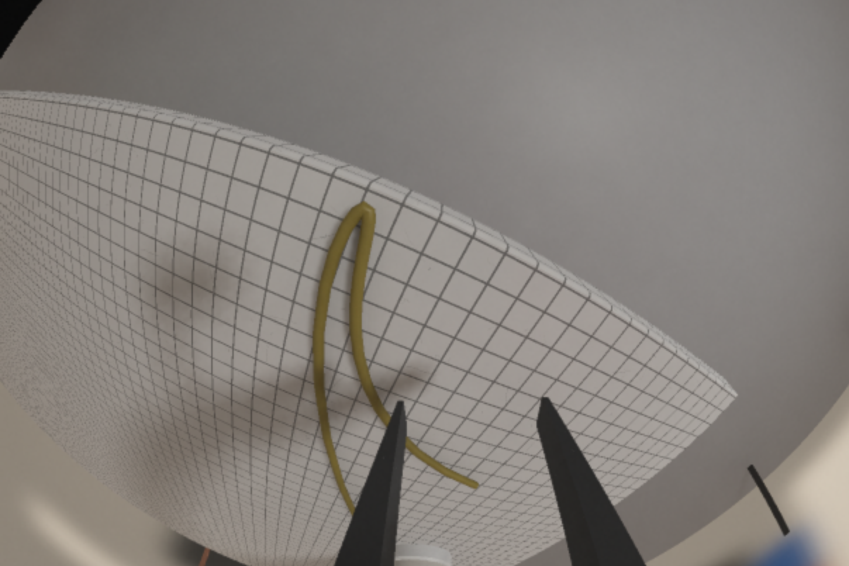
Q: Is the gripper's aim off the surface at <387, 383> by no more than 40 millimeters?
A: no
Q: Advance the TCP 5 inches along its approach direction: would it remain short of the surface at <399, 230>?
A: no
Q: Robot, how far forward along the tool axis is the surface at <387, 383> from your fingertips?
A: 60 millimeters
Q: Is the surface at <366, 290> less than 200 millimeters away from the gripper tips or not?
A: yes
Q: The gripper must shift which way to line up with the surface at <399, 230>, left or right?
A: left
